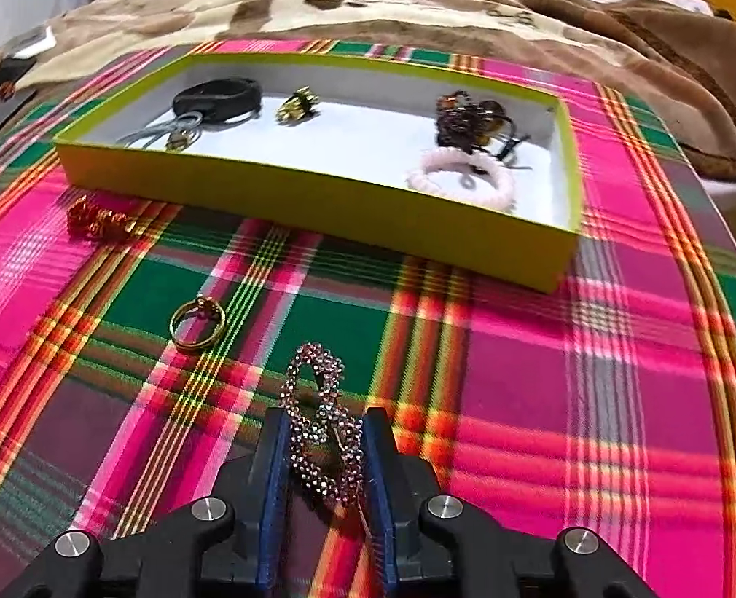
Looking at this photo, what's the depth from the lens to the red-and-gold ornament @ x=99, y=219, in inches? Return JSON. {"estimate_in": 7.4}
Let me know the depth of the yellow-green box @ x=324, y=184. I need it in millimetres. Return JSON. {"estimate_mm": 176}
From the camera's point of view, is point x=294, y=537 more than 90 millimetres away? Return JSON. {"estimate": true}
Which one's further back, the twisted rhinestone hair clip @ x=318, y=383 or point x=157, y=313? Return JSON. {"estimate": "point x=157, y=313"}
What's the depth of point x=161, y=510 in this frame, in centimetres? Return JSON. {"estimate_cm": 11.4}
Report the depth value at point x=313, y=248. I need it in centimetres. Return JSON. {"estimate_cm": 19.3}
